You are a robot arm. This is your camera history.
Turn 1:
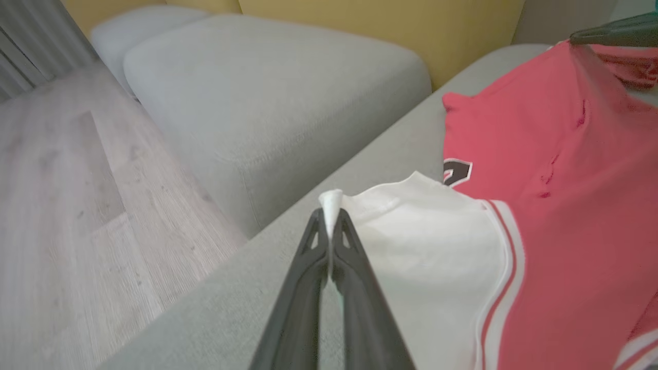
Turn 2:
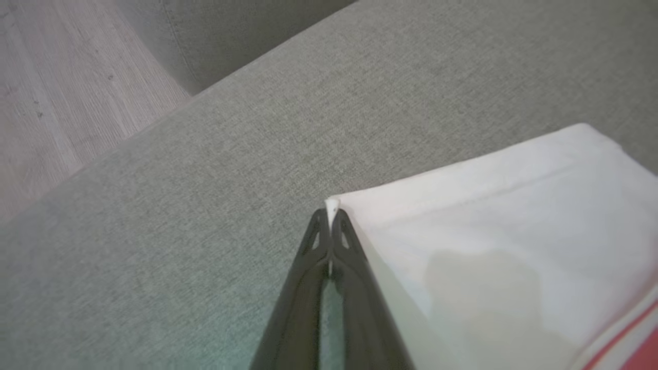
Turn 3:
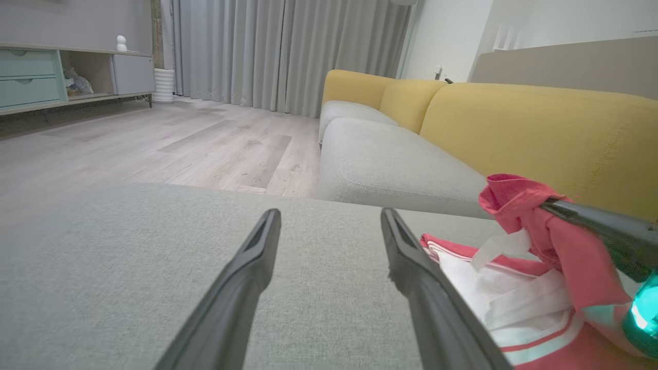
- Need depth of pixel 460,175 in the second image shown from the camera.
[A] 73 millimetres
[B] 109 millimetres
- [B]
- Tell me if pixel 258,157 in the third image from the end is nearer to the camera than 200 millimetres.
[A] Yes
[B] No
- [B]
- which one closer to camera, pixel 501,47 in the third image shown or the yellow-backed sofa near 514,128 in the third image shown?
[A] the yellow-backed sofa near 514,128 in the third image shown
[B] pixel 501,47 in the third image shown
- [A]
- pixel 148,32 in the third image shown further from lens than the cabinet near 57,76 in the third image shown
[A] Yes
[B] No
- [A]
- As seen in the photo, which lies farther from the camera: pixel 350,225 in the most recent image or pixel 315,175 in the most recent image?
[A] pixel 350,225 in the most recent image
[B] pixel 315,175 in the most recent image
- [B]
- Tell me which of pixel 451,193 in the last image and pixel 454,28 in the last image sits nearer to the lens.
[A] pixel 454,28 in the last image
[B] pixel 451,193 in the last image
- [B]
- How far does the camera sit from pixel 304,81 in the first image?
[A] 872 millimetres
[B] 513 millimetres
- [B]
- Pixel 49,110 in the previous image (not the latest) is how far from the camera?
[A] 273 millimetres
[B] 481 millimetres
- [B]
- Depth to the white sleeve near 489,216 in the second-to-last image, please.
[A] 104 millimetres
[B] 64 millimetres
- [A]
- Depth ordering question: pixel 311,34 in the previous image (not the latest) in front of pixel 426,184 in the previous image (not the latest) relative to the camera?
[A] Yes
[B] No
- [B]
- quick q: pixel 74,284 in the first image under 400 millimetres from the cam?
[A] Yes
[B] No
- [B]
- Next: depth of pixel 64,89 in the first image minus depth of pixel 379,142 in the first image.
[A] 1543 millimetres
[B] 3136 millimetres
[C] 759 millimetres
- [A]
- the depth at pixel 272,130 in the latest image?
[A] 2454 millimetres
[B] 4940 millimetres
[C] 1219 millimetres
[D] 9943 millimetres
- [A]
